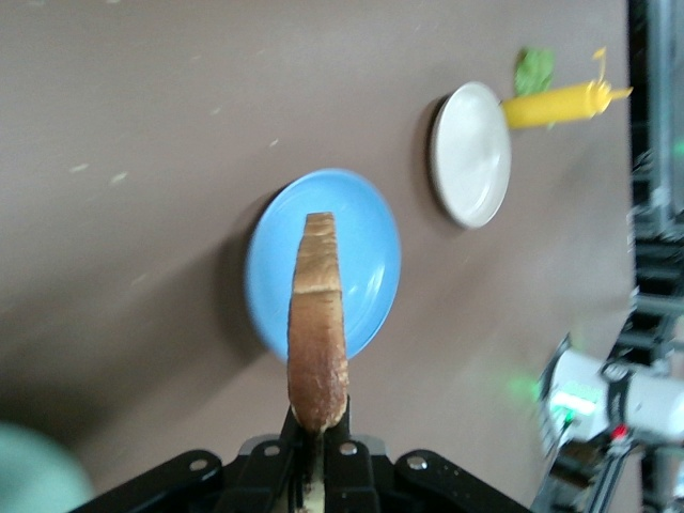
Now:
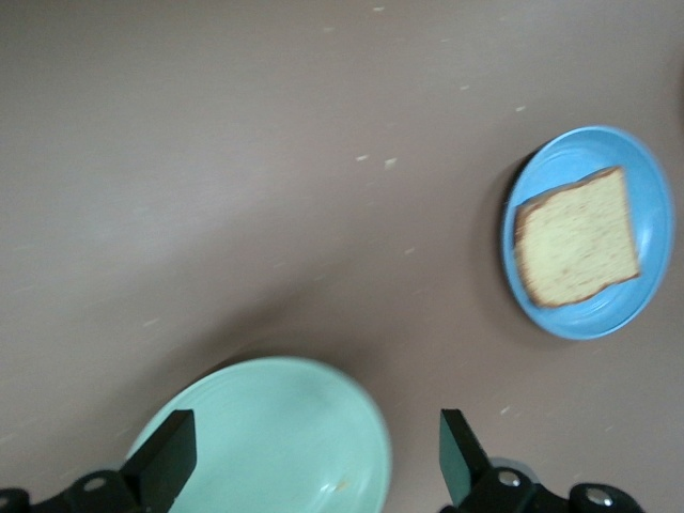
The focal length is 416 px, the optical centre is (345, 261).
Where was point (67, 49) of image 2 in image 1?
out of view
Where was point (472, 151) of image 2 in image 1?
[225, 177]
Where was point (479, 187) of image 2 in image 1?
[231, 213]
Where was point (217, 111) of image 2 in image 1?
out of view
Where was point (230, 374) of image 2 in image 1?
out of view
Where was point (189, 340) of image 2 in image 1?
out of view
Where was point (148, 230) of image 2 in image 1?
out of view
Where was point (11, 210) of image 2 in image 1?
out of view
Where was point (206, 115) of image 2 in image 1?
out of view
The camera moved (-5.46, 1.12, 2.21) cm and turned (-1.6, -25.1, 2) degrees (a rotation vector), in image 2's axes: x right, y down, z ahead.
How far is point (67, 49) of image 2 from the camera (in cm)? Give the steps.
In image 1: out of view, so can't triangulate
Estimated depth ≈ 26.6 cm
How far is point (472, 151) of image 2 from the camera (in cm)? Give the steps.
In image 1: (225, 177)
Lens distortion: small
With the camera's turn undone = (225, 177) rotated by (1.6, 25.1, -2) degrees = (408, 168)
Shift in x = 408 - 472 = -64 px
Pixels from centre = 408 - 345 = 63 px
Depth = (focal length × move right - pixels from centre × move ahead) / shift = (416 × (-5.46) - 63 × 2.21) / (-64) = (-2271.36 - 139.23) / (-64) = -2410.59 / (-64) = 37.7 cm
